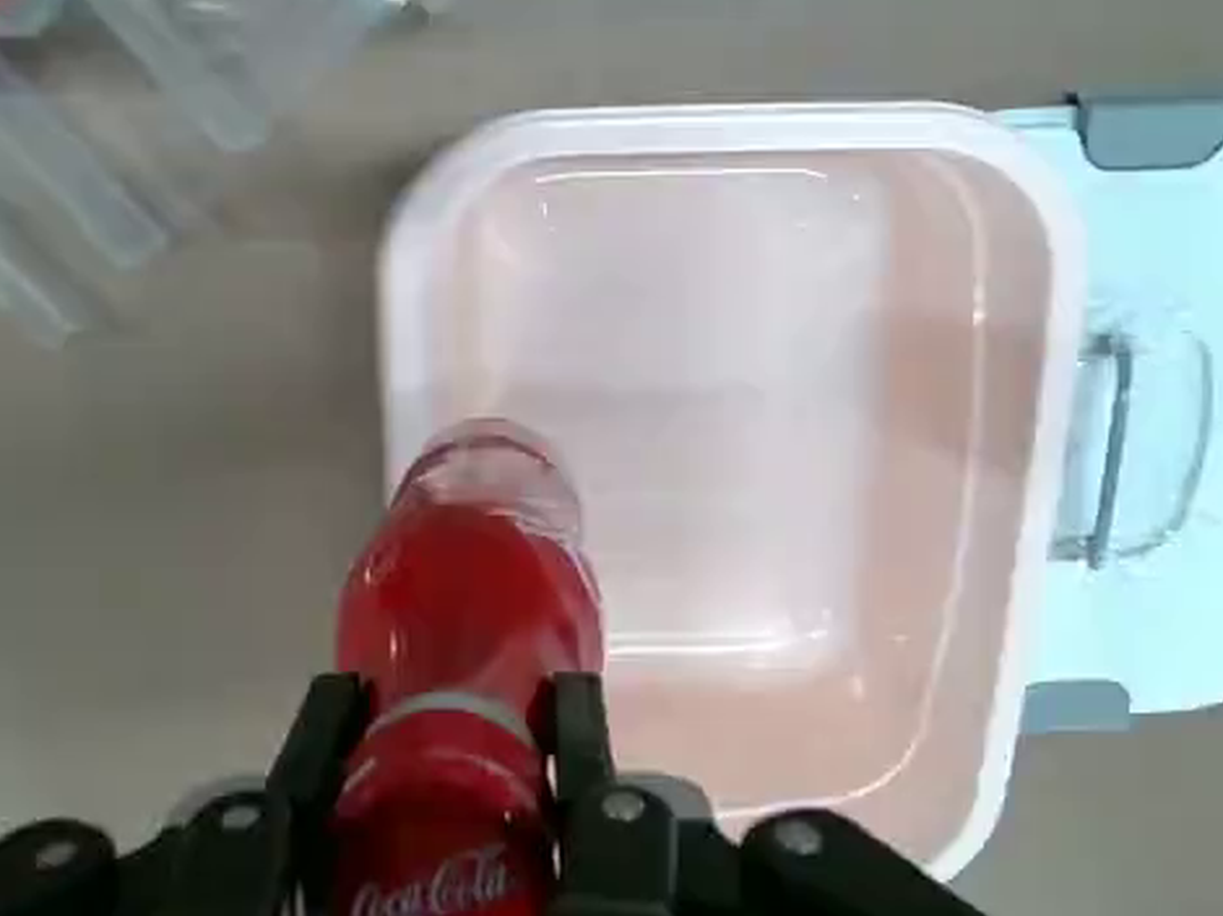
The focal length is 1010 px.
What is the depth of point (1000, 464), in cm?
37.8
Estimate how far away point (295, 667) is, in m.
0.548
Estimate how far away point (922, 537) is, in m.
0.450
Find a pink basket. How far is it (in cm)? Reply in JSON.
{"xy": [711, 141], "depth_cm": 32.5}
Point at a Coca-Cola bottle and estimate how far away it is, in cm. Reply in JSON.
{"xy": [459, 711], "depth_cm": 12.6}
